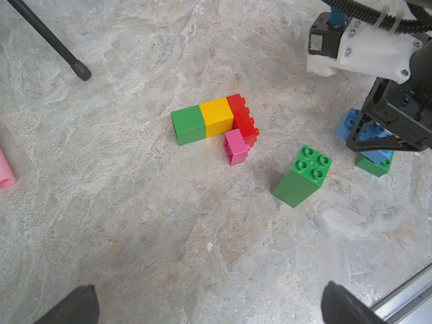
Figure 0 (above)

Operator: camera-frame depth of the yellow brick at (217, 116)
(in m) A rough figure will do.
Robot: About 0.31 m
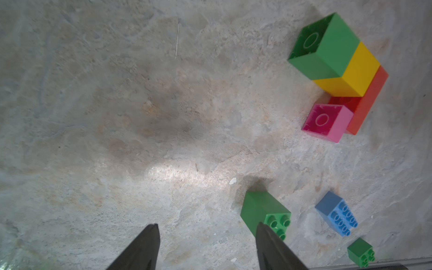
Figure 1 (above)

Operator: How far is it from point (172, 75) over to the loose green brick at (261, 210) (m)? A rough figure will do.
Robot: About 0.14 m
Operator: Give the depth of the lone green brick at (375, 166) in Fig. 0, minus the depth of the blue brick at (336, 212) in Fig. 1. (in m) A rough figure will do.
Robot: 0.09 m
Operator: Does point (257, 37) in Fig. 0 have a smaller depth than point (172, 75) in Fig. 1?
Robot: No
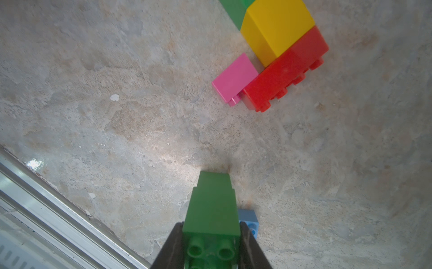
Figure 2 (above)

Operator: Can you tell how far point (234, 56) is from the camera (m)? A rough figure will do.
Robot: About 0.14 m
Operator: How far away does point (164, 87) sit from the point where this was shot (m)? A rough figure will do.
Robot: About 0.15 m
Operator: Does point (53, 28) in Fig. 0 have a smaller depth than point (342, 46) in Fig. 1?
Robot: No
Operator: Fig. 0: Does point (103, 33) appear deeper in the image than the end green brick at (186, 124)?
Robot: Yes
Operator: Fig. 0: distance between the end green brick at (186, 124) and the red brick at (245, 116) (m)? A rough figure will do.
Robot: About 0.07 m
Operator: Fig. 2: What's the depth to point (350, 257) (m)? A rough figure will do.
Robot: About 0.18 m
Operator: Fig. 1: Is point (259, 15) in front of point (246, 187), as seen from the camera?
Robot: Yes
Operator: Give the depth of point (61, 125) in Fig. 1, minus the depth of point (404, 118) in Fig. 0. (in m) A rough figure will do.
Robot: -0.11 m
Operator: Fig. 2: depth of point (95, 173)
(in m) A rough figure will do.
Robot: About 0.17 m
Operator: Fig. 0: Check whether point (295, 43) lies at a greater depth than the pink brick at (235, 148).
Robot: Yes
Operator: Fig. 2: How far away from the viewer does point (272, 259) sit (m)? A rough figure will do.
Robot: About 0.18 m
